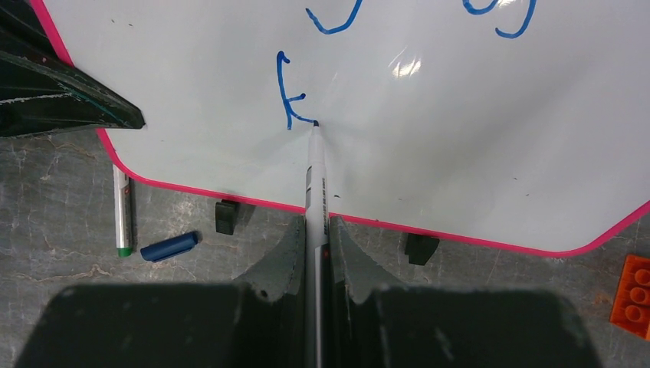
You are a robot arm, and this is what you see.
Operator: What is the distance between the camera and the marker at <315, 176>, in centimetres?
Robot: 15
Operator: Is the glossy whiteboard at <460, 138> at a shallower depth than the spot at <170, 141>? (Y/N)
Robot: Y
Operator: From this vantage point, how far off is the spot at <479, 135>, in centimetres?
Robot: 18
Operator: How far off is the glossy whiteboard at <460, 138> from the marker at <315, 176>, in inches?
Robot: 3
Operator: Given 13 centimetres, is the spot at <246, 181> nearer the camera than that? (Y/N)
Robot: N
